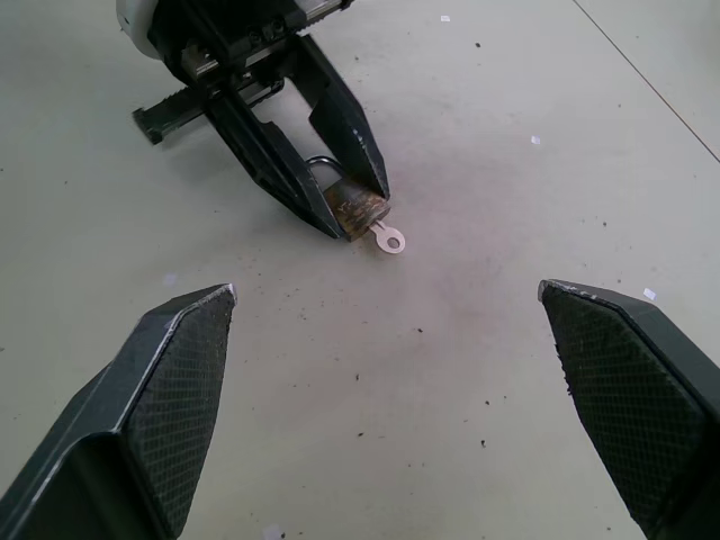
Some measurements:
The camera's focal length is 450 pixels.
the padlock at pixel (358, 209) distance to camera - 188 mm.
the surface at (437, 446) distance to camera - 158 mm.
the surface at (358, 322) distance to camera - 178 mm.
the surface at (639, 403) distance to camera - 68 mm.
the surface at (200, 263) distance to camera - 177 mm.
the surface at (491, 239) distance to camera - 204 mm.
